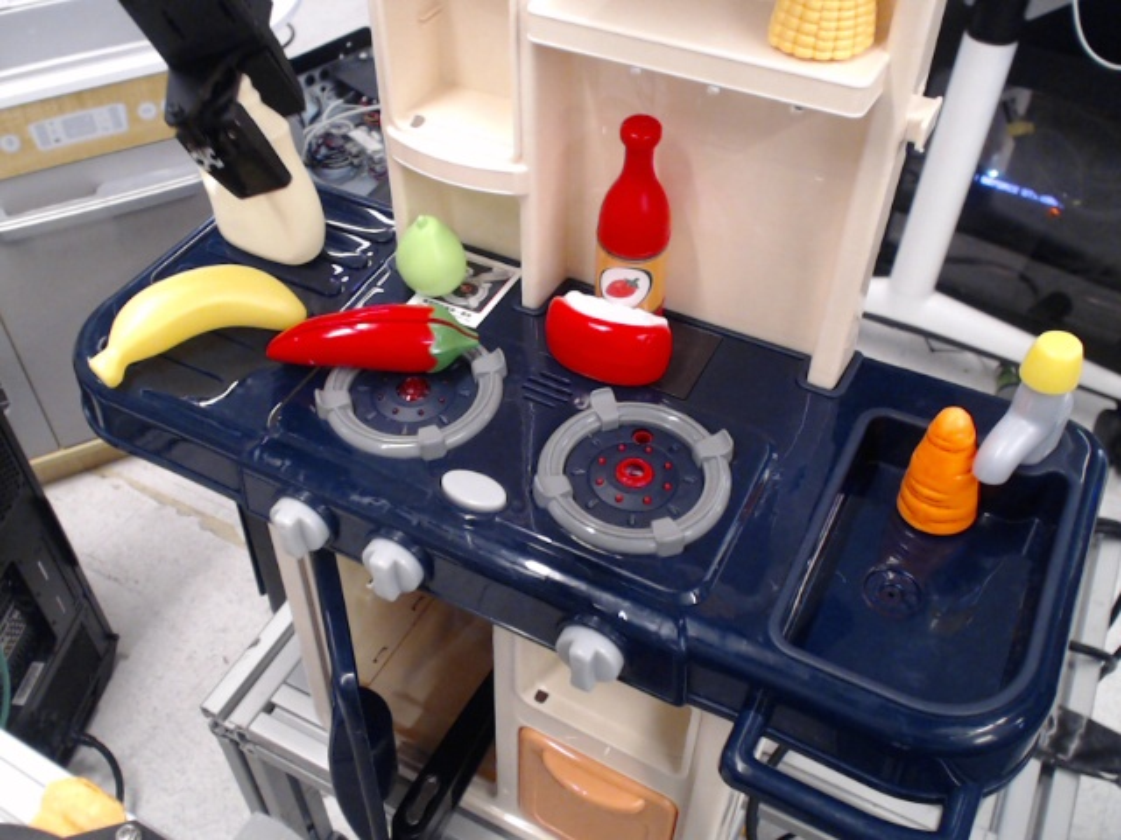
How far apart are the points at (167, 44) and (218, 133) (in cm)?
4.2
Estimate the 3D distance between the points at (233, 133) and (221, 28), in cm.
4.3
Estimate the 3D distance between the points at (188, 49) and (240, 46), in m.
0.02
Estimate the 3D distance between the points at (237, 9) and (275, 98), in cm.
9.0
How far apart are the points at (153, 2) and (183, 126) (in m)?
0.05
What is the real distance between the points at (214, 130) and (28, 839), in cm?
30.0
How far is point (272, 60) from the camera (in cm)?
51.0
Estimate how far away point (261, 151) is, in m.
0.48
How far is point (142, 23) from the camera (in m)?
0.45
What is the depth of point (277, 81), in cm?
52.1
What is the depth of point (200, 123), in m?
0.46
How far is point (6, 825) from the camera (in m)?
0.27
